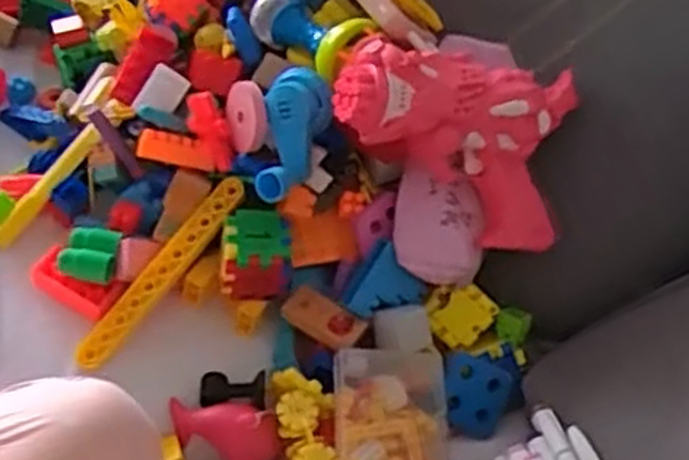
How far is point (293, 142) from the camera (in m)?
0.68
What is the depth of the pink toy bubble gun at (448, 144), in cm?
69.8
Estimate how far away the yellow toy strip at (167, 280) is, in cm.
70.6
